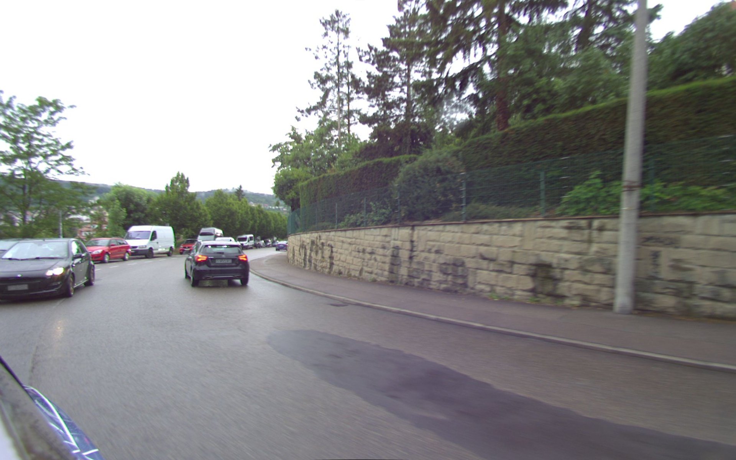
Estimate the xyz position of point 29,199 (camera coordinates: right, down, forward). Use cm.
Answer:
(-2153, -184, 2474)

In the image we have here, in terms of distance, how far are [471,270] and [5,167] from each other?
32.4 metres

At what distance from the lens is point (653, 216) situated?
23.2 ft

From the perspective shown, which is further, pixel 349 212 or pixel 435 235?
pixel 349 212

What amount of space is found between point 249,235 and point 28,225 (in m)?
43.5

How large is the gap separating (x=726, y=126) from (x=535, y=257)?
3934 millimetres

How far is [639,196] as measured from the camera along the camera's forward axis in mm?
6915

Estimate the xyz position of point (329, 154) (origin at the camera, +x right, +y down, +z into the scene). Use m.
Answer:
(-2.34, -5.11, 27.22)

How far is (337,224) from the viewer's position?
54.3 ft

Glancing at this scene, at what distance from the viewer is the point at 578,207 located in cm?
825

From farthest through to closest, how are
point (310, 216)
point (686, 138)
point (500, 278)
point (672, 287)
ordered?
point (310, 216) → point (500, 278) → point (686, 138) → point (672, 287)

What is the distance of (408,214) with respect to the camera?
12.1 metres

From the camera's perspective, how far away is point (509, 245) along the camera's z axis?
8970mm

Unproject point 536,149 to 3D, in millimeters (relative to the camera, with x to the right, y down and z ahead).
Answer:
(4148, -1833, 9100)

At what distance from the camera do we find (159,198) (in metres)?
40.0

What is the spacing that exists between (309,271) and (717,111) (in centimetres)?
1428

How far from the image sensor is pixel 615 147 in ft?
26.2

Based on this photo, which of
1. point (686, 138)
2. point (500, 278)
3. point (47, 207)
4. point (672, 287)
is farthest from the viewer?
point (47, 207)

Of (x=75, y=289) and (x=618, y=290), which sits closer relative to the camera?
(x=618, y=290)

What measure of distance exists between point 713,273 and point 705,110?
300cm

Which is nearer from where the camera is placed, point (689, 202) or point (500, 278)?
point (689, 202)

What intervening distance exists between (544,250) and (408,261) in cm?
403

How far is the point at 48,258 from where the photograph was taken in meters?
11.3
